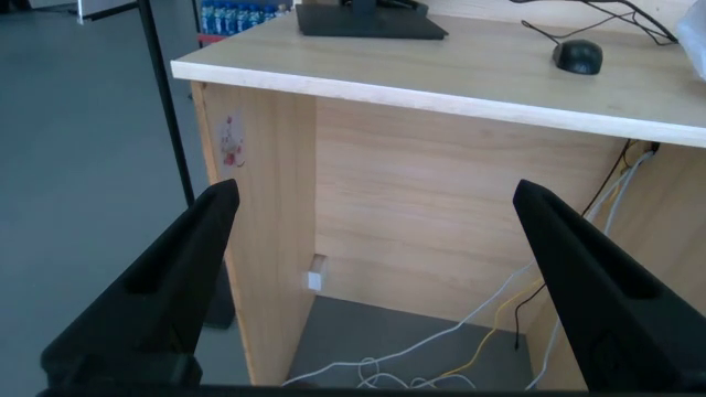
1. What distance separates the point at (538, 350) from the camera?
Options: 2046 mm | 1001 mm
1001 mm
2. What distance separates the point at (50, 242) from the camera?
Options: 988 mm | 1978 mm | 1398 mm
1398 mm
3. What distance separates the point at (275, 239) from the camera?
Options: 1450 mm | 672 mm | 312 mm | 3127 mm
672 mm
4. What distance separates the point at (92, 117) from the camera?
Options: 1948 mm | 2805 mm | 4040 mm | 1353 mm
1948 mm
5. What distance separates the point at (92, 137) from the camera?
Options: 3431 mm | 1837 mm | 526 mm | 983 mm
1837 mm
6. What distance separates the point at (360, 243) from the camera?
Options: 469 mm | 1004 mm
1004 mm
